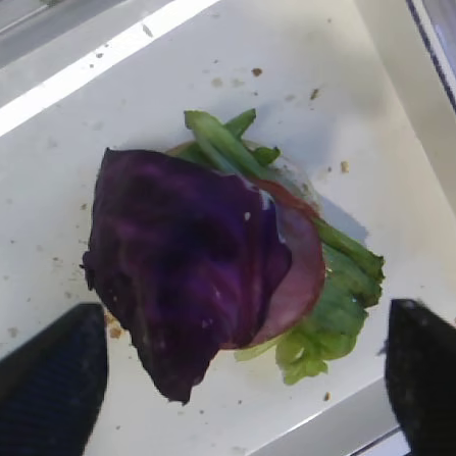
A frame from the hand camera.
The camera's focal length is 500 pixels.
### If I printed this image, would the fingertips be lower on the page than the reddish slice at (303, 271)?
Yes

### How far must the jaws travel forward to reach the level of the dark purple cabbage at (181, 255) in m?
Around 0.047 m

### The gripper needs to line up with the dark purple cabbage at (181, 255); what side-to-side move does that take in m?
Left: 0.021 m

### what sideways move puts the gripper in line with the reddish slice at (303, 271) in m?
Right: 0.021 m

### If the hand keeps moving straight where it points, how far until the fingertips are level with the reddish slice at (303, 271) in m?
Around 0.054 m

